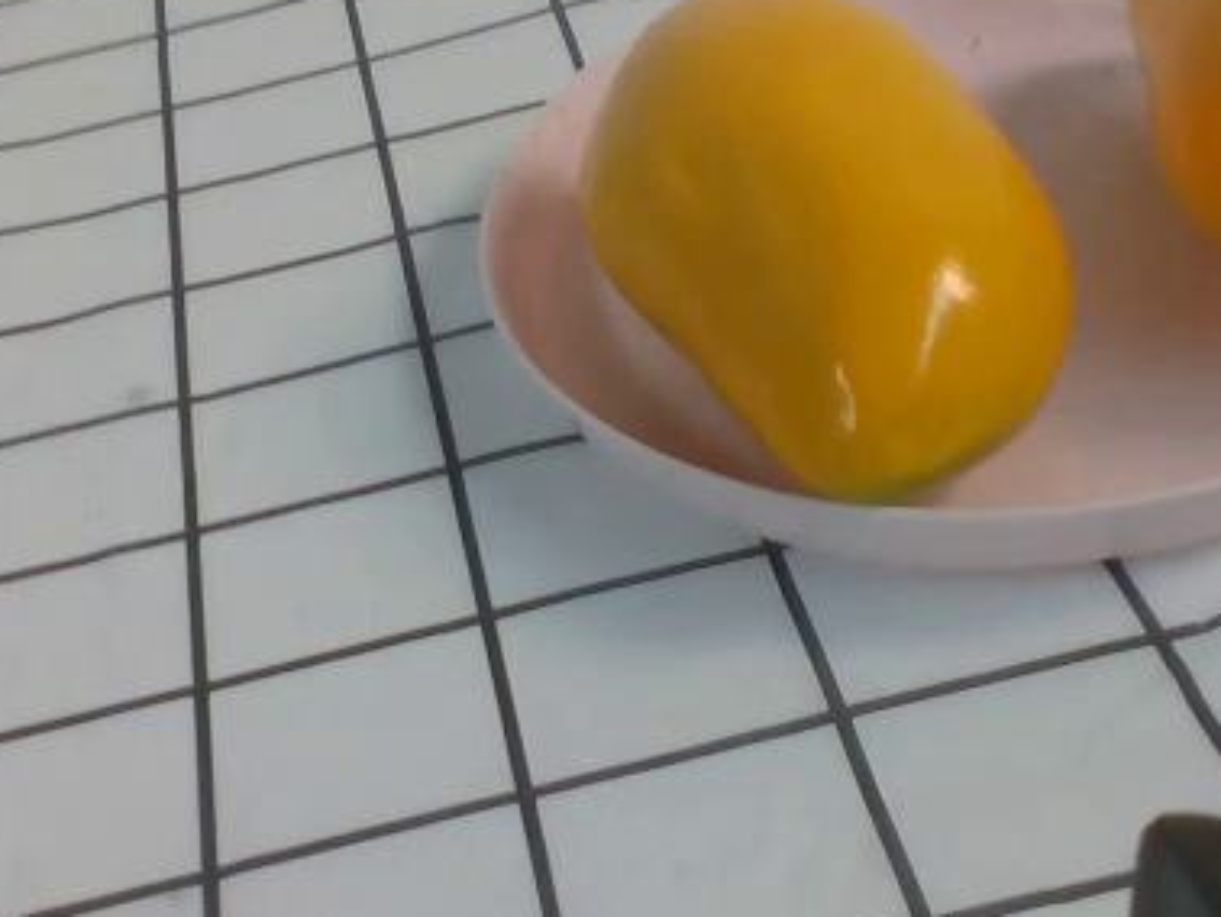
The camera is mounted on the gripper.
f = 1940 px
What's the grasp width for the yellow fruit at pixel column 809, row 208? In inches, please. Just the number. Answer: 2.4
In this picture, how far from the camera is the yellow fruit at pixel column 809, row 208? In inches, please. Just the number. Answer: 11.4
